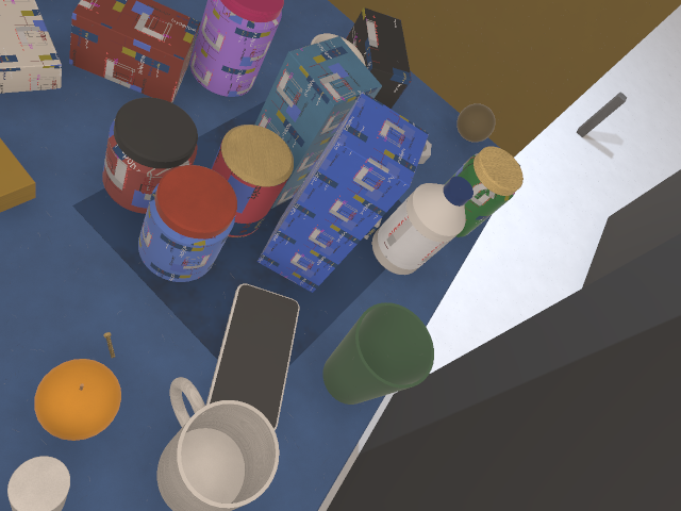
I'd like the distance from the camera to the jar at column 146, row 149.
approximately 53.4 centimeters
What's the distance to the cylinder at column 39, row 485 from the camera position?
approximately 39.5 centimeters
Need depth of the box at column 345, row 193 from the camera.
approximately 51.1 centimeters
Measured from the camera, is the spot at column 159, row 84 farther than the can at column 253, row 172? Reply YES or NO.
YES
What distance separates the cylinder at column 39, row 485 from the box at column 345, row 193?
approximately 31.9 centimeters
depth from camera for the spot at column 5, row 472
approximately 45.6 centimeters
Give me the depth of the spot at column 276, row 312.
approximately 61.1 centimeters
